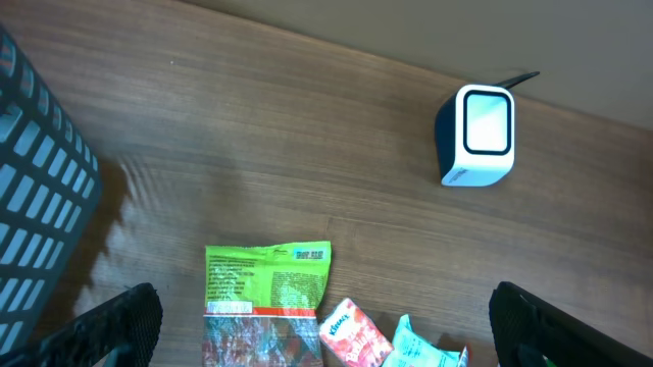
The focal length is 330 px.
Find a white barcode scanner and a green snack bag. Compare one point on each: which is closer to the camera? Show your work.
White barcode scanner: pixel (474, 120), depth ≈ 42.9 cm
Green snack bag: pixel (266, 280), depth ≈ 36.3 cm
Comparison: 36.3 < 42.9
Closer to the camera: green snack bag
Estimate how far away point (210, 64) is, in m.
0.474
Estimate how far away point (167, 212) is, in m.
0.394
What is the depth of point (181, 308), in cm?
36.3
